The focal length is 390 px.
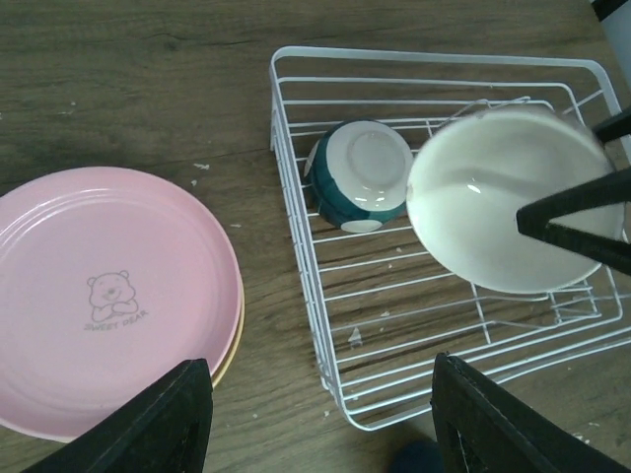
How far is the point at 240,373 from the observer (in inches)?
13.99

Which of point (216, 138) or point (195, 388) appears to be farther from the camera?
point (216, 138)

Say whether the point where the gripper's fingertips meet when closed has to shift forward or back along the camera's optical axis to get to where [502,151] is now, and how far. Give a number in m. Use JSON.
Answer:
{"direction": "forward", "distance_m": 0.123}

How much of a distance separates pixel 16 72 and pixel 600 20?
0.927 m

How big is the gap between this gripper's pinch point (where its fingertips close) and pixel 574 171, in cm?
18.4

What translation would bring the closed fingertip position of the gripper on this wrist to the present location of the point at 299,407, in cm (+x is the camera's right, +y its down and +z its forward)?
(-2.0, 12.4, 26.9)

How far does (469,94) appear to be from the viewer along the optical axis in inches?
21.16

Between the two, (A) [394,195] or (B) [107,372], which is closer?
(B) [107,372]

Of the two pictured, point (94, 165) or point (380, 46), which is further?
point (380, 46)

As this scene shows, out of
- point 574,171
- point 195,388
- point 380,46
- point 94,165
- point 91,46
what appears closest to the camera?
point 195,388

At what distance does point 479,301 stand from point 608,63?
1.721ft

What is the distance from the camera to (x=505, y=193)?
9.19 inches

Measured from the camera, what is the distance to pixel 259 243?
0.392m

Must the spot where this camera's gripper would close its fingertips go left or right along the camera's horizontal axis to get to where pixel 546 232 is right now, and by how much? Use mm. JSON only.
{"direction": "right", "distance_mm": 119}

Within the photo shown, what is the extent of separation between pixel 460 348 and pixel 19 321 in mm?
412

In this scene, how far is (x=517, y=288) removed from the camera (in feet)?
0.774

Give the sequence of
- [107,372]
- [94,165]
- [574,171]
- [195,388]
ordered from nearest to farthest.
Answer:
[195,388] → [574,171] → [107,372] → [94,165]

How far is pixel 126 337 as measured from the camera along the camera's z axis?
0.303 metres

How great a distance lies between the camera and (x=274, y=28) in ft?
1.528

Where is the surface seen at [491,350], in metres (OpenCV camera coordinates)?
(0.198, 0.127, 0.441)

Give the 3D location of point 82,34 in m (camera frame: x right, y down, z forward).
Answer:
(-0.243, -0.210, 0.391)

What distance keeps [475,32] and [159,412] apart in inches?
26.21

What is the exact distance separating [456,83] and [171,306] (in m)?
0.462

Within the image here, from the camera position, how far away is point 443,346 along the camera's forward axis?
0.426 metres

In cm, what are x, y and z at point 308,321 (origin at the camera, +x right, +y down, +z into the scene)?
(-1.1, 8.2, 38.8)

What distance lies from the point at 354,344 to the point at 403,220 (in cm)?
15.5

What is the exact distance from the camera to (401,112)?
491 mm
